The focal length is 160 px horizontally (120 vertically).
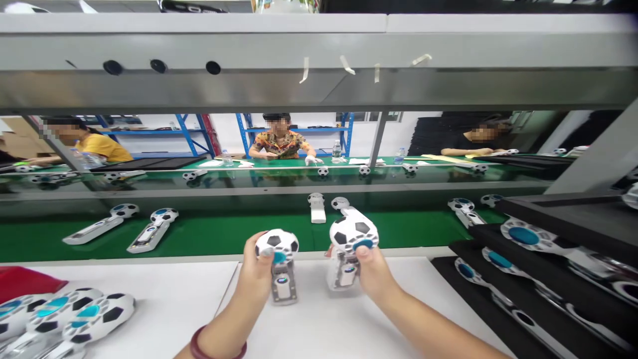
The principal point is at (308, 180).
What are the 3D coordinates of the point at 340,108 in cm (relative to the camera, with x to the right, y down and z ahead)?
(25.0, -74.3, 121.6)

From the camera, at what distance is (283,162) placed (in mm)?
1392

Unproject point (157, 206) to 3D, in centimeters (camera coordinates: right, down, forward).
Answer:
(-96.2, 22.0, 99.4)

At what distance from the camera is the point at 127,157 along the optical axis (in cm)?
156.4

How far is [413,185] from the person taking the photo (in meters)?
0.76

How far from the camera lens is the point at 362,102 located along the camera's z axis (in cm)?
102.0

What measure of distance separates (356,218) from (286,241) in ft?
0.35

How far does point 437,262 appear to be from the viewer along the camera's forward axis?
338 mm

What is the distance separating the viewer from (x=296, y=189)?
54.21 inches

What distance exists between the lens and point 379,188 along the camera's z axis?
0.98 metres

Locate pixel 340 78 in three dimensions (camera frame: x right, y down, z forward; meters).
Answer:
(0.203, -0.873, 1.011)

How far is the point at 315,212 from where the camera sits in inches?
20.22

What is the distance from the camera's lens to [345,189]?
3.783ft
